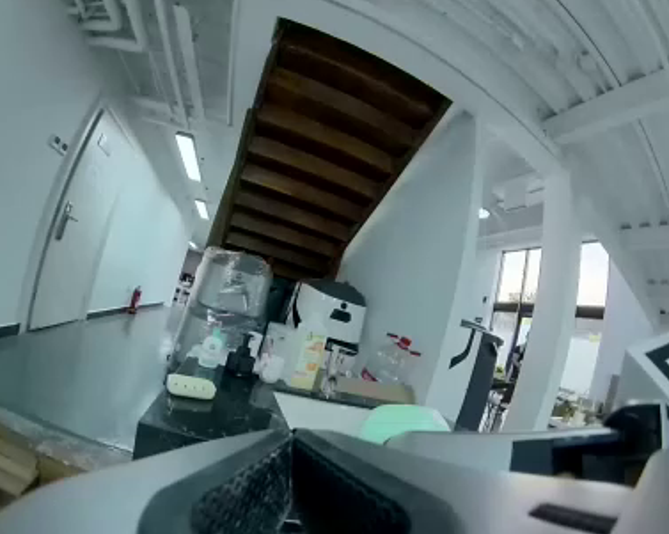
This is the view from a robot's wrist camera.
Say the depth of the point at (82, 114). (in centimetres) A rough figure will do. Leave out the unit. 138
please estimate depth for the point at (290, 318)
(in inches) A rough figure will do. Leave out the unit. 77
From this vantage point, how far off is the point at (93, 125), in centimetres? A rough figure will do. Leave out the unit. 155
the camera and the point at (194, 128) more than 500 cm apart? No
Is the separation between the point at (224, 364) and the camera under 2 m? Yes
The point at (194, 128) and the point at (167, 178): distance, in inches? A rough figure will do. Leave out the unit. 55
